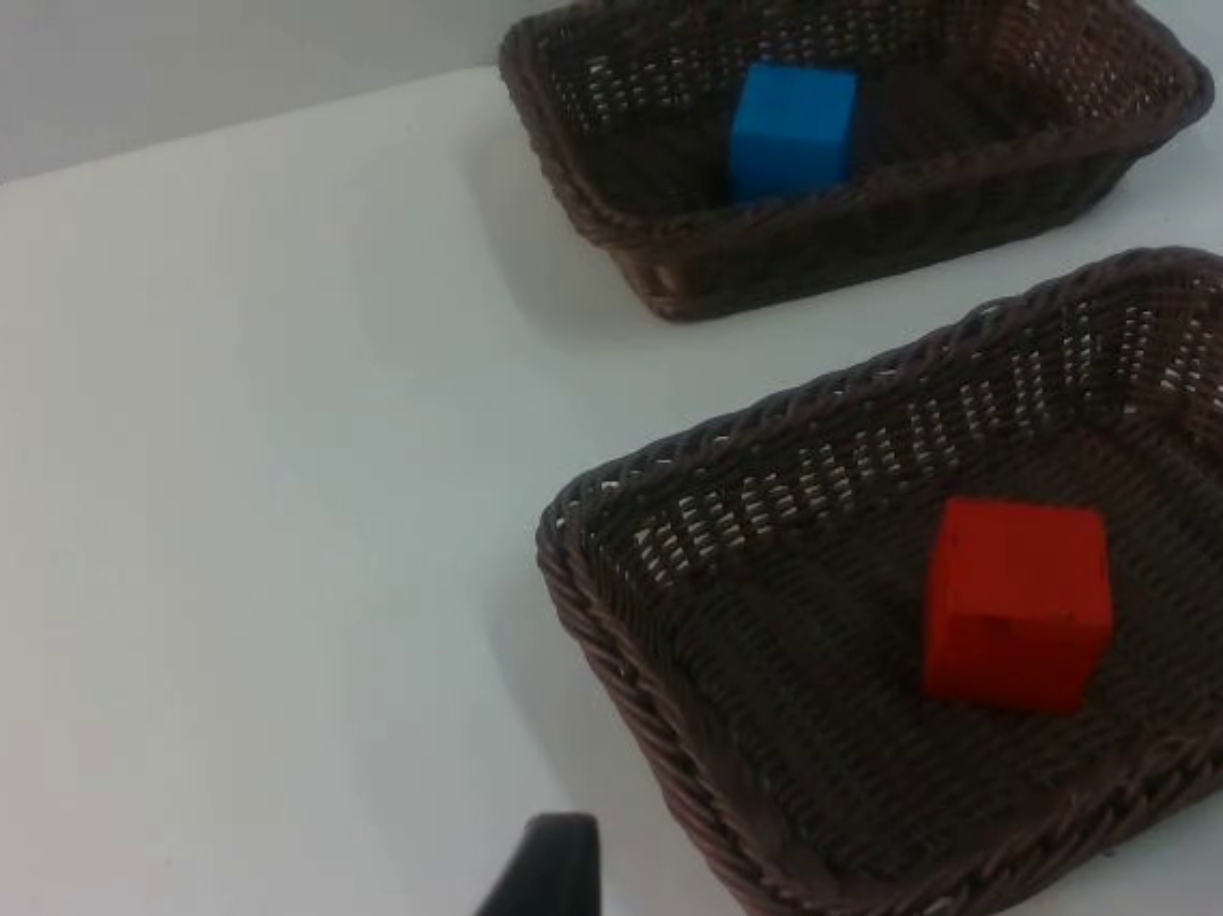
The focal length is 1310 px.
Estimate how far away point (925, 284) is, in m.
0.609
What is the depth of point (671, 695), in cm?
40.4
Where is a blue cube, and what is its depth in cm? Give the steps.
Location: (792, 123)
Edge pixels: (731, 130), (849, 142)
Span in pixels = sqrt((849 - 731)^2 + (142 - 130)^2) = 119 px
Actual span ≈ 5.1 cm
Distance from the camera = focal length * actual span / span in pixels = 1310 * 5.1 / 119 = 56.1 cm
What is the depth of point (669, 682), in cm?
43.3
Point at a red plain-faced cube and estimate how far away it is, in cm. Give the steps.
Location: (1017, 607)
Edge pixels: (1010, 706), (1029, 507)
Span in pixels = sqrt((1029 - 1010)^2 + (706 - 507)^2) = 200 px
Actual span ≈ 6.7 cm
Distance from the camera = focal length * actual span / span in pixels = 1310 * 6.7 / 200 = 43.9 cm
